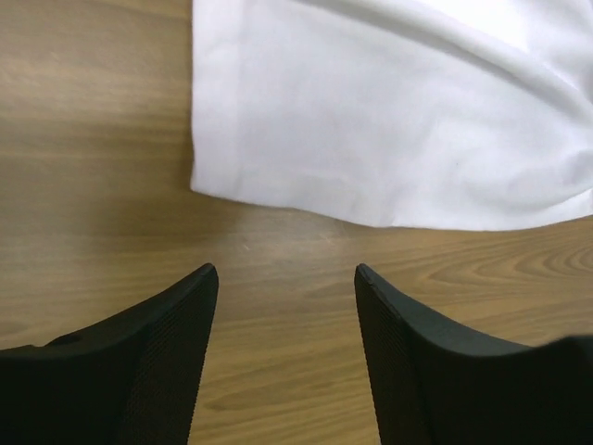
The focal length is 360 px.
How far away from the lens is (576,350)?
3.6 cm

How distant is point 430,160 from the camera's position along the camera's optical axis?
0.239m

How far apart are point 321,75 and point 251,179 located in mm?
69

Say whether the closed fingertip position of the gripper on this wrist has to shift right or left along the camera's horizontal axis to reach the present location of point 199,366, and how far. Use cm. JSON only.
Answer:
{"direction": "left", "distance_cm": 2.8}

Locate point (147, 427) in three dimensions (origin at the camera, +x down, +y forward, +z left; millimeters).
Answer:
(47, 84, 35)

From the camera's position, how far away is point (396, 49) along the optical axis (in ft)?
0.688

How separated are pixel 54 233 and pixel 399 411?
167 millimetres

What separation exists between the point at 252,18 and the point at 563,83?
9.38 inches

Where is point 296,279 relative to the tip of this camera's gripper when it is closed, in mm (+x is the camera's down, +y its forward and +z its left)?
(14, 76, -5)

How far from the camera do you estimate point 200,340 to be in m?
0.126

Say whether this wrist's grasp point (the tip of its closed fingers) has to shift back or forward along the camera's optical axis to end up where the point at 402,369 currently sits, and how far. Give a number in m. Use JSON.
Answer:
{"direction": "back", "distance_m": 0.065}

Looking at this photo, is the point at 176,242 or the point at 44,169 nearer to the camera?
the point at 44,169

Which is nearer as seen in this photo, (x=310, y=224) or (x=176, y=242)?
(x=176, y=242)

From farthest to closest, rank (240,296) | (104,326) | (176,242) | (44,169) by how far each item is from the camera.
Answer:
(240,296)
(176,242)
(44,169)
(104,326)

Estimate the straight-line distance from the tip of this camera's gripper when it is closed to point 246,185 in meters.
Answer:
0.067

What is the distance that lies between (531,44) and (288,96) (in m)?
0.183

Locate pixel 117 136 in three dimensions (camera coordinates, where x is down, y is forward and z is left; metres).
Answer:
(-0.042, 0.168, 0.085)

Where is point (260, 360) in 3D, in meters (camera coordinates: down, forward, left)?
(0.085, 0.230, 0.024)

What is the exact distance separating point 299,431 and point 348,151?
0.648 ft

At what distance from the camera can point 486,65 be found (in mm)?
237

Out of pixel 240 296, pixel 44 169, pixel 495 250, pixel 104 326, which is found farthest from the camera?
pixel 495 250

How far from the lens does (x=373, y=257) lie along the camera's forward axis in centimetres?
24.3

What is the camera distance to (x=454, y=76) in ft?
0.754

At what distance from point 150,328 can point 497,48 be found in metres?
0.264

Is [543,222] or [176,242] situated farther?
[543,222]

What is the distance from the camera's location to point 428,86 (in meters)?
0.224

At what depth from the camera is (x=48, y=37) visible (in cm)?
15.0
